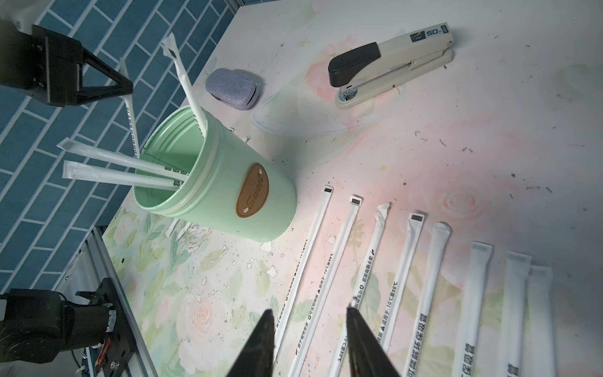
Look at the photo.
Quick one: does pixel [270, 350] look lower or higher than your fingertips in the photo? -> Lower
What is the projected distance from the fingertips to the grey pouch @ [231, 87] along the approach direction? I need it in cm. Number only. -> 41.4
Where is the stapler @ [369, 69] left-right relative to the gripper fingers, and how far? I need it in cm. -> right 8.1
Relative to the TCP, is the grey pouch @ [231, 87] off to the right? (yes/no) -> No
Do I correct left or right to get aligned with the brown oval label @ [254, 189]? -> left
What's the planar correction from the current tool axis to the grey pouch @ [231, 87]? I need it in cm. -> left 15.3, up 8.0
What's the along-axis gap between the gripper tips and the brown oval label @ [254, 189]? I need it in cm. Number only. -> 14.6
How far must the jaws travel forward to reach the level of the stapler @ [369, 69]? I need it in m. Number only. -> 0.251
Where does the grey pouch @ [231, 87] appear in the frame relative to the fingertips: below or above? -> Above
